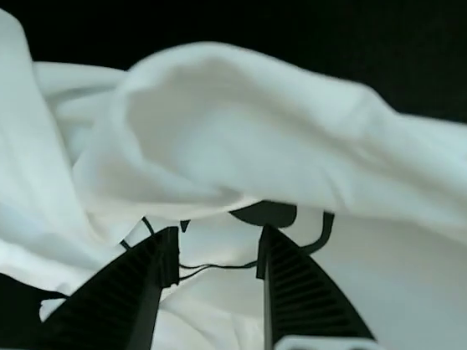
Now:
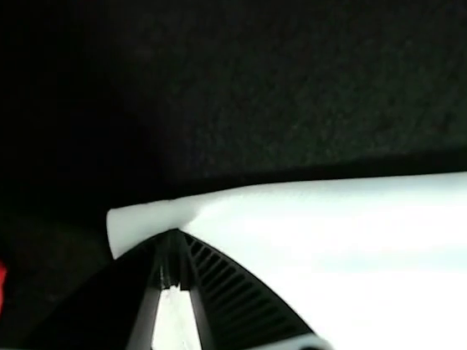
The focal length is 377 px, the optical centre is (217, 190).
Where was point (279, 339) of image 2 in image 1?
on the gripper
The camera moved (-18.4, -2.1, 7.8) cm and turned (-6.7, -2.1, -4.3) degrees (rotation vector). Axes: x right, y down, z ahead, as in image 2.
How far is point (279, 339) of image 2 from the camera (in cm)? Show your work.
Same point in image 1: it moves with the camera, so can't triangulate
Estimated depth ≈ 8.8 cm
